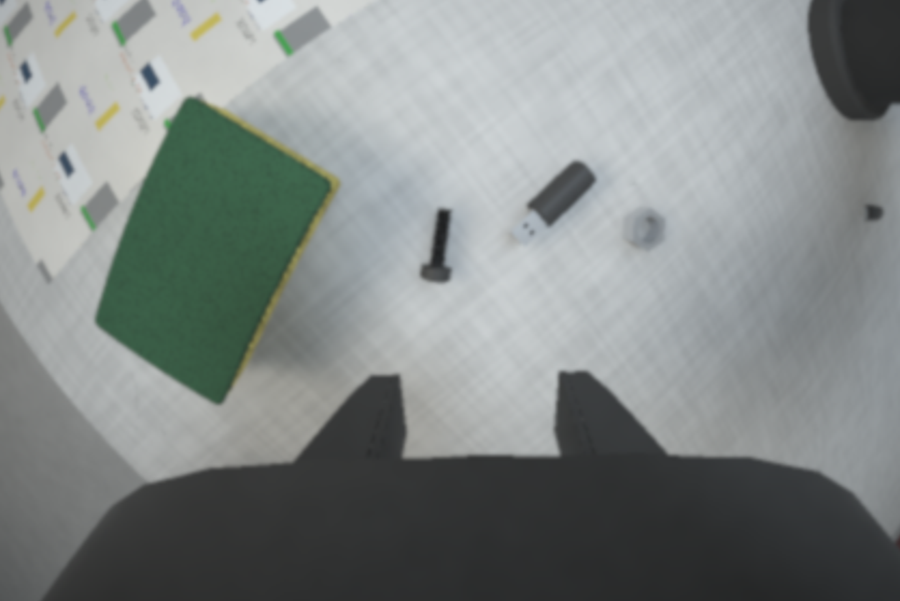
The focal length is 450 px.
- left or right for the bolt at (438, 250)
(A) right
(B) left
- (B)
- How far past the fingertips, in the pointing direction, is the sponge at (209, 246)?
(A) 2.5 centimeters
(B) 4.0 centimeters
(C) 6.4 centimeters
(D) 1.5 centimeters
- (B)
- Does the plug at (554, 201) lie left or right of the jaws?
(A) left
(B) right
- (B)
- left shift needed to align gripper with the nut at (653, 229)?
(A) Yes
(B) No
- (B)
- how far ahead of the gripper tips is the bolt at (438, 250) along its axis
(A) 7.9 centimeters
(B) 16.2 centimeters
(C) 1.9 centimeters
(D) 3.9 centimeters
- (A)
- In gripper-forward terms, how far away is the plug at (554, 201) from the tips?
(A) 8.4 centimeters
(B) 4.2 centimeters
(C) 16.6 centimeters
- (A)
